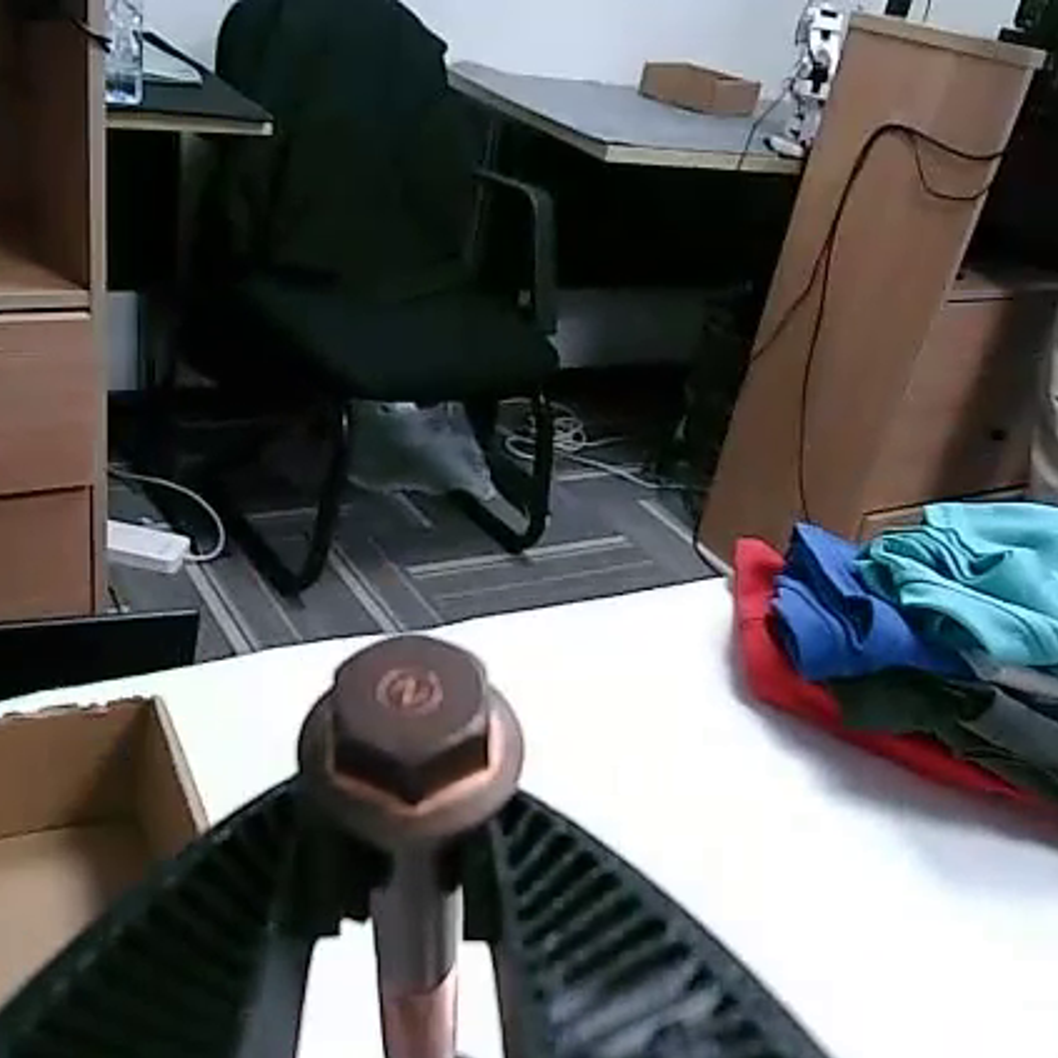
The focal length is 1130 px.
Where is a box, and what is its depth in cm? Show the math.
Pixel: (689, 86)
Opposite edges: (644, 75), (756, 103)
Size in the image = sqrt((756 - 644)**2 + (103 - 75)**2) = 115 px
Actual size ~ 25.6 cm
Depth = focal length * actual size / size in the image = 1130 * 25.6 / 115 = 251.5 cm
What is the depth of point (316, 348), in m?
1.75
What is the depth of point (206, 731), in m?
0.48
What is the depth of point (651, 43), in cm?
250.1
